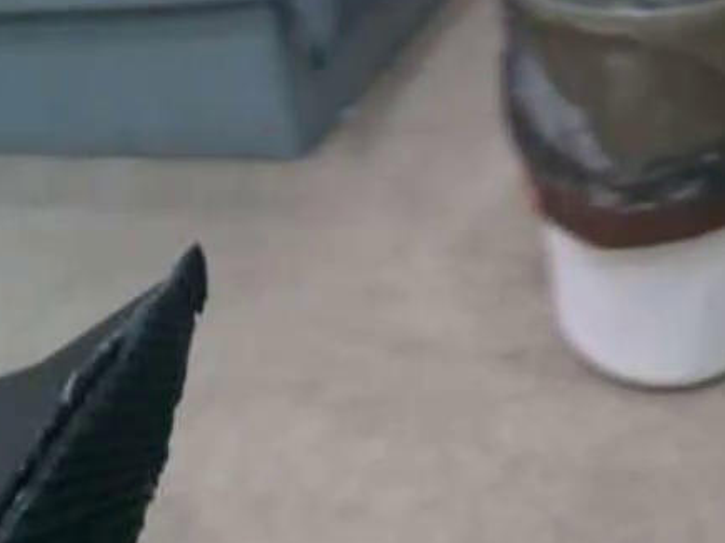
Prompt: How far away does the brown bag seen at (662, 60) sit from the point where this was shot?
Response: 54.4 centimetres

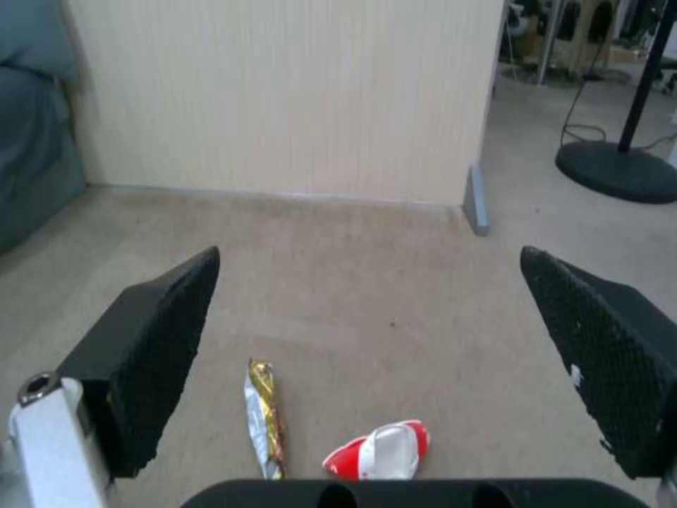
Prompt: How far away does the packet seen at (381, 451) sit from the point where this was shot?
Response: 47.8 centimetres

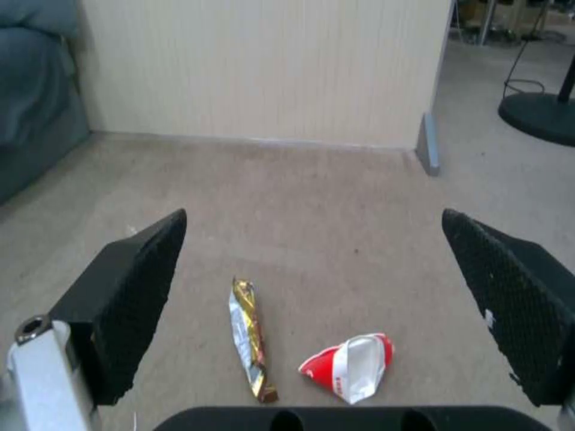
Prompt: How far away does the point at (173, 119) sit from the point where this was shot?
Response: 110.1 centimetres

